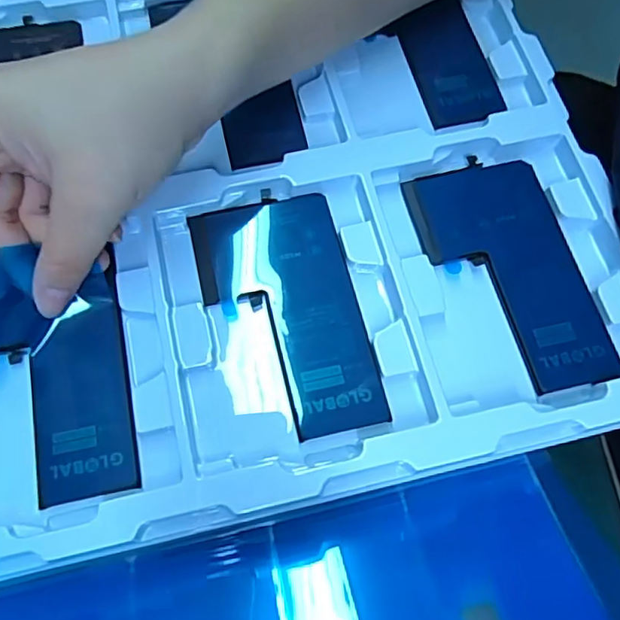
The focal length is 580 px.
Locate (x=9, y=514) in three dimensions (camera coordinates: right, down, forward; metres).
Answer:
(-0.117, 0.079, 0.225)

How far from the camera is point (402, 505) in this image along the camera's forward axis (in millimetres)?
259

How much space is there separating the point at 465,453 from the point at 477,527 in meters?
0.043

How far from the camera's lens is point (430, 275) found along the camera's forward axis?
265 millimetres

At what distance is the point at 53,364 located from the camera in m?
0.241

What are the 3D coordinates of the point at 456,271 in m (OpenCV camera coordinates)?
(0.066, -0.018, 0.267)

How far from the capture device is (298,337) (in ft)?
0.826

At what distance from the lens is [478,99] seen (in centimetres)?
29.6

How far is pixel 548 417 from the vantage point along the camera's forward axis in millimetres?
240

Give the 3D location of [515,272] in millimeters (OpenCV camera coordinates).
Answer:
(92, -17, 268)

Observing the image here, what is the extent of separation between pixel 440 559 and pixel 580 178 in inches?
7.26

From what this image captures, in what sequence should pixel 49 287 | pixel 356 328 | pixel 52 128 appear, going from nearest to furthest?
pixel 52 128 < pixel 49 287 < pixel 356 328

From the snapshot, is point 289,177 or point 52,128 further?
point 289,177

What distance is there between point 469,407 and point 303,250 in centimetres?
9.7

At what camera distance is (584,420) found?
241mm

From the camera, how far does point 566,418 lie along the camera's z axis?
0.788ft

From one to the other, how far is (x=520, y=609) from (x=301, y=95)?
0.812 feet

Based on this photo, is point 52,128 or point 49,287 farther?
point 49,287

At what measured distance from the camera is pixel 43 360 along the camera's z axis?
0.241 m

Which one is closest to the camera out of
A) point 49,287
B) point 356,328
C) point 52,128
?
point 52,128

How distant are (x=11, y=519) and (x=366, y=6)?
0.267m

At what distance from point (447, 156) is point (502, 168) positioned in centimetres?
2.8
